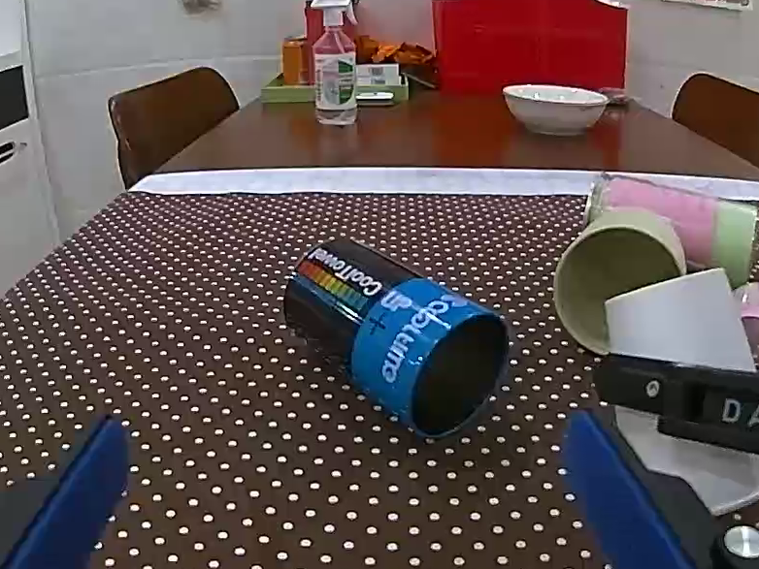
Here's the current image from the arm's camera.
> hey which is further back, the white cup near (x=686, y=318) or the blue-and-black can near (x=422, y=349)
That's the blue-and-black can.
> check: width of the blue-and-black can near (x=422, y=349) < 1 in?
no
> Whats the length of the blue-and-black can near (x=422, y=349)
12.1 cm or so.
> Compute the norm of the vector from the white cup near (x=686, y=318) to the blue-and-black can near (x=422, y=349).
It comes to 11.0 cm.
